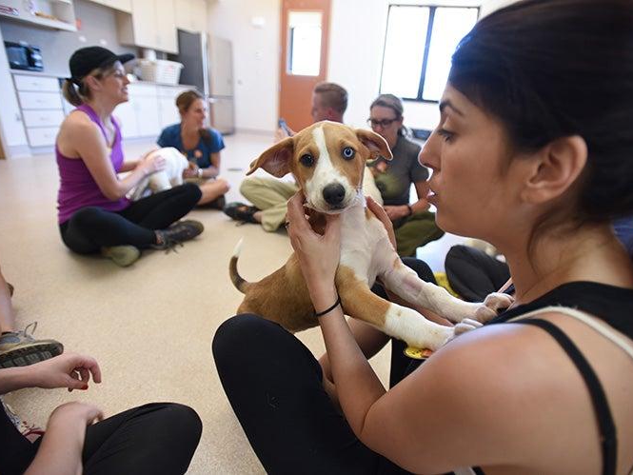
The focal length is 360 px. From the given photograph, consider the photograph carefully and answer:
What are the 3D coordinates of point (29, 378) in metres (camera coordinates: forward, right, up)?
(0.96, -0.74, -0.36)

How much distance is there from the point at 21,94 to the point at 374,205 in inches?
251

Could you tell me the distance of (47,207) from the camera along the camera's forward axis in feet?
11.6

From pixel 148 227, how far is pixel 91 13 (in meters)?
6.60

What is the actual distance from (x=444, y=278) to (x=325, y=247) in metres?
1.48

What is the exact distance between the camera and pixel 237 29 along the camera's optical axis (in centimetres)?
968

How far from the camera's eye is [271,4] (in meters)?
9.23

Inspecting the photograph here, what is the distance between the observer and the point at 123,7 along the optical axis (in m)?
7.22

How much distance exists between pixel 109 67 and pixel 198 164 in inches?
67.6

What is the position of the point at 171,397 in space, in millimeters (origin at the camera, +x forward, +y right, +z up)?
(1492, -587, -651)

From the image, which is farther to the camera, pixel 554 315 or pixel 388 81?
pixel 388 81

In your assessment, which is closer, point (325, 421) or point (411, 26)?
point (325, 421)

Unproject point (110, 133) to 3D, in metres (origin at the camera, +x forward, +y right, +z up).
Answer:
(2.73, -1.52, 0.77)

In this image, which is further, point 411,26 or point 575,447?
point 411,26

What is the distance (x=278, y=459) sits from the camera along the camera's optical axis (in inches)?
32.4

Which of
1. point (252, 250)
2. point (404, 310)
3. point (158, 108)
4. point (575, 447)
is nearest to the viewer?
point (575, 447)

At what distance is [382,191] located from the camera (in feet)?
9.06

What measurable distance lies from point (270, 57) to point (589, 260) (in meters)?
10.5

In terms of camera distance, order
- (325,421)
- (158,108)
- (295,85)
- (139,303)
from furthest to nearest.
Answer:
1. (295,85)
2. (158,108)
3. (139,303)
4. (325,421)

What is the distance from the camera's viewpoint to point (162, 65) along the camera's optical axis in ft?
25.5

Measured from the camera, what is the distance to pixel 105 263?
2586mm

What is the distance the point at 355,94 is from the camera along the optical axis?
9121 millimetres

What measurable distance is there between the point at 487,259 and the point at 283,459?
183 centimetres
